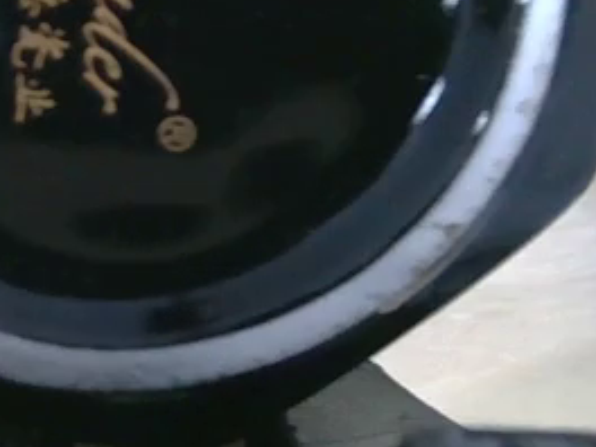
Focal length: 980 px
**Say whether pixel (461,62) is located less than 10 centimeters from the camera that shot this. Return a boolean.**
true

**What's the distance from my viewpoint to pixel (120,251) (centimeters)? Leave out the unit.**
6.9

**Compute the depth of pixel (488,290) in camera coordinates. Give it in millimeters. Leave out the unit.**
196

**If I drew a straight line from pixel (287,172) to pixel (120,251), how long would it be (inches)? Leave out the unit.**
0.5

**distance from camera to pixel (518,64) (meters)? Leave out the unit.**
0.071

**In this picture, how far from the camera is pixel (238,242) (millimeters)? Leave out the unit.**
71

